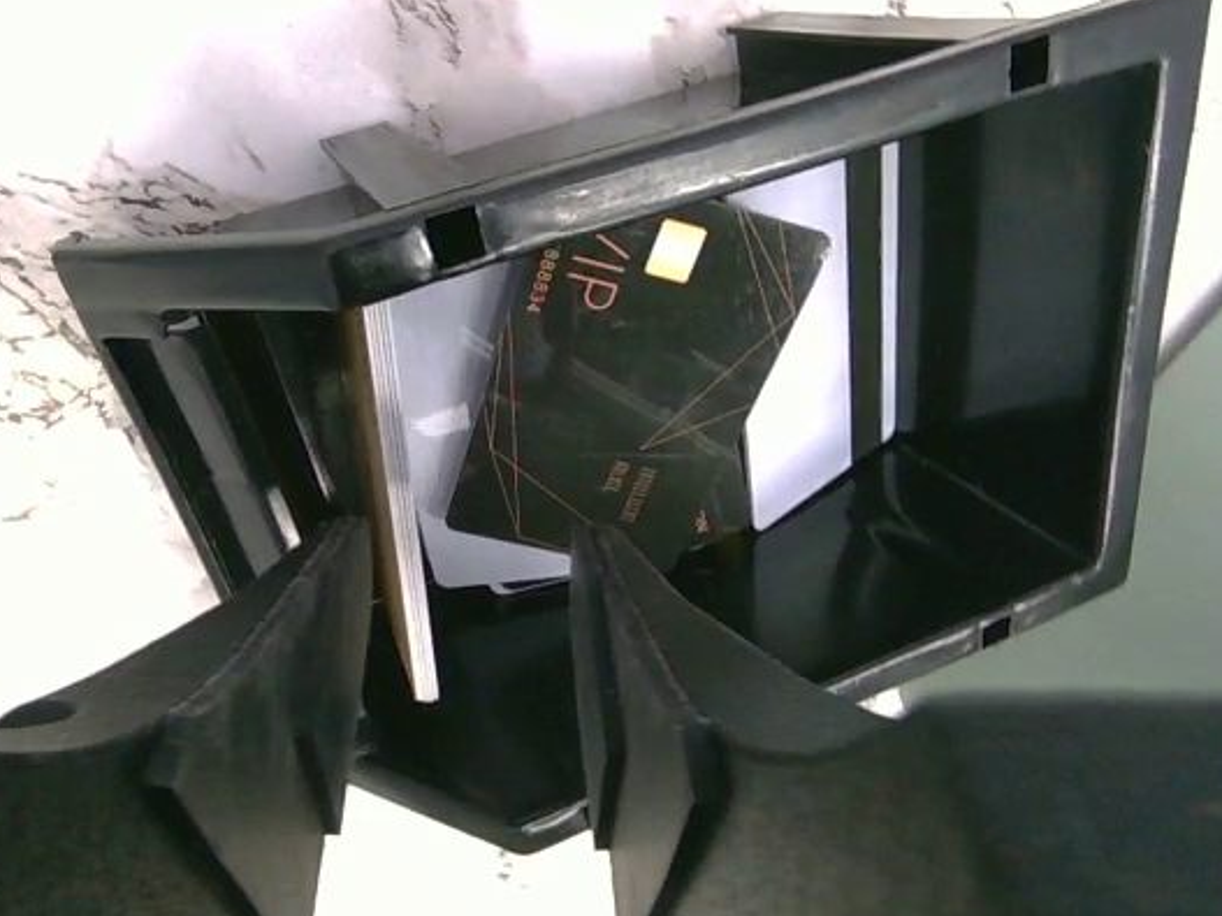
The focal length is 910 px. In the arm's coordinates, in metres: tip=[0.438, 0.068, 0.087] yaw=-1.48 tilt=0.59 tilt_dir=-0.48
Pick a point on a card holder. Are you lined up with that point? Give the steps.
Card holder: pixel (1060, 323)
Where the gripper would land: (403, 440)
Gap right in the picture: about 0.122 m
Gap up in the picture: about 0.026 m
Picture right, in the arm's axes = (cos(yaw), sin(yaw)) = (cos(-1.48), sin(-1.48)) = (0.091, -0.996)
Picture up, in the arm's axes = (-sin(yaw), cos(yaw)) = (0.996, 0.091)
Move = gap right * picture right + gap up * picture up = 0.122 * (0.091, -0.996) + 0.026 * (0.996, 0.091) = (0.037, -0.119) m
New position = tip + move = (0.438, 0.068) + (0.037, -0.119) = (0.475, -0.051) m
Distance to move = sqrt(0.037^2 + (-0.119)^2) = 0.125 m
Lined up (within 0.02 m)? 0.125 >= 0.02, so no
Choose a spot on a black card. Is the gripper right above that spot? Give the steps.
Black card: pixel (645, 383)
Where the gripper would land: (403, 440)
Gap right in the picture: about 0.046 m
Gap up in the picture: about 0.013 m
Picture right, in the arm's axes = (cos(yaw), sin(yaw)) = (cos(-1.48), sin(-1.48)) = (0.091, -0.996)
Picture up, in the arm's axes = (-sin(yaw), cos(yaw)) = (0.996, 0.091)
Move = gap right * picture right + gap up * picture up = 0.046 * (0.091, -0.996) + 0.013 * (0.996, 0.091) = (0.017, -0.045) m
New position = tip + move = (0.438, 0.068) + (0.017, -0.045) = (0.455, 0.023) m
Distance to move = sqrt(0.017^2 + (-0.045)^2) = 0.048 m
Lined up (within 0.02 m)? 0.048 >= 0.02, so no
